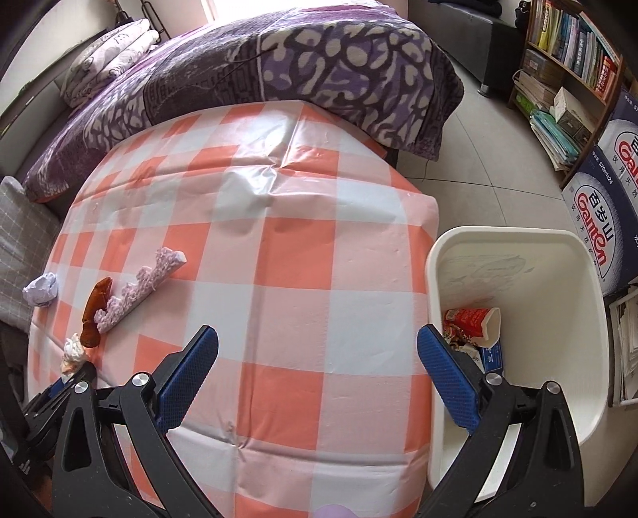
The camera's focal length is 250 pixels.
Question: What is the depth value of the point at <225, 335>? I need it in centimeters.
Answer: 16.4 cm, roughly.

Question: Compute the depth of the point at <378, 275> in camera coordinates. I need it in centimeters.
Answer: I'd estimate 16.9 cm.

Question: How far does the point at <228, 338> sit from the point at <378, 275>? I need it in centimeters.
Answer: Just about 11.6 cm.

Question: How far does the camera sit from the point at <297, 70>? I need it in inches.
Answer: The depth is 11.6 in.

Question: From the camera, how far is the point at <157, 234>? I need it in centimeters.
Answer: Roughly 21.4 cm from the viewpoint.

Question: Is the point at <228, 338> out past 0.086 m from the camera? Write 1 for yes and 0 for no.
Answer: 1

